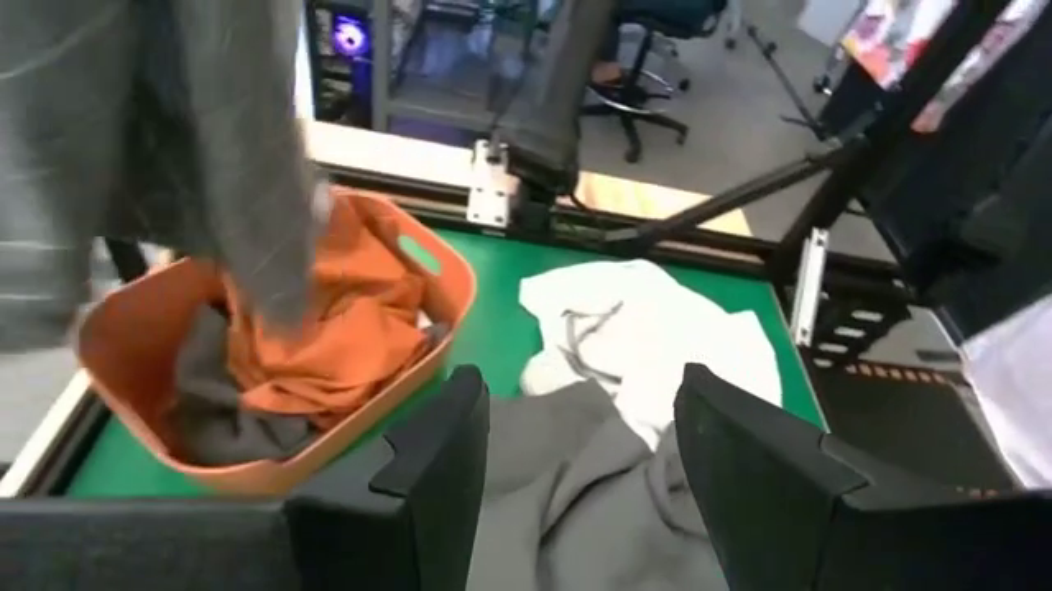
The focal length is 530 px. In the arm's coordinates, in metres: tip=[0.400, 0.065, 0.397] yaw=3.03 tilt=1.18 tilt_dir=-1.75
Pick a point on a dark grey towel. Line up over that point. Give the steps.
Dark grey towel: at (589, 524)
Spot straight below the gripper: below the picture
Gap right in the picture ~ 0.080 m
Gap up in the picture ~ 0.114 m
Picture right, in the arm's axes = (cos(yaw), sin(yaw)) = (cos(3.03), sin(3.03)) = (-0.994, 0.111)
Picture up, in the arm's axes = (-sin(yaw), cos(yaw)) = (-0.111, -0.994)
Move = gap right * picture right + gap up * picture up = 0.080 * (-0.994, 0.111) + 0.114 * (-0.111, -0.994) = (-0.092, -0.104) m
New position = tip + move = (0.400, 0.065) + (-0.092, -0.104) = (0.308, -0.039) m
Distance to move = sqrt((-0.092)**2 + (-0.104)**2) = 0.139 m
Lined up before moving (within 0.02 m)? 0.139 >= 0.02, so no
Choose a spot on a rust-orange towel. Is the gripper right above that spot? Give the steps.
Rust-orange towel: at (313, 375)
Spot straight below the gripper: below the picture
Gap right in the picture ~ -0.142 m
Gap up in the picture ~ 0.198 m
Picture right, in the arm's axes = (cos(yaw), sin(yaw)) = (cos(3.03), sin(3.03)) = (-0.994, 0.111)
Picture up, in the arm's axes = (-sin(yaw), cos(yaw)) = (-0.111, -0.994)
Move = gap right * picture right + gap up * picture up = -0.142 * (-0.994, 0.111) + 0.198 * (-0.111, -0.994) = (0.119, -0.213) m
New position = tip + move = (0.400, 0.065) + (0.119, -0.213) = (0.519, -0.148) m
Distance to move = sqrt(0.119**2 + (-0.213)**2) = 0.244 m
Lined up (within 0.02 m)? 0.244 >= 0.02, so no
